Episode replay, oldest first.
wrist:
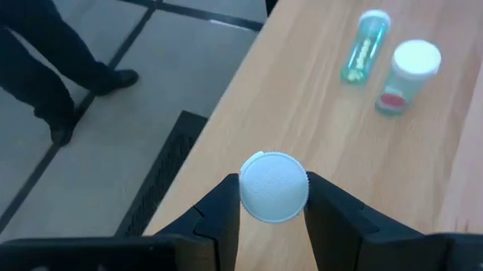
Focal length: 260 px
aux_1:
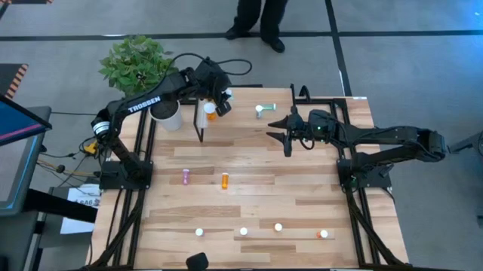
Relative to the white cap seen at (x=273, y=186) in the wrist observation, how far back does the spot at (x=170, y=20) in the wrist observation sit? 64.8 inches
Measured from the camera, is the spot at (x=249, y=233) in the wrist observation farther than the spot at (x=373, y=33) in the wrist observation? Nope
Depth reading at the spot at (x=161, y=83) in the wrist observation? 60.9 inches
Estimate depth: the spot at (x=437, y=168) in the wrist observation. 7.4 inches
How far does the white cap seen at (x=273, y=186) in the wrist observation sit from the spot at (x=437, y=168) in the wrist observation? 6.3 inches
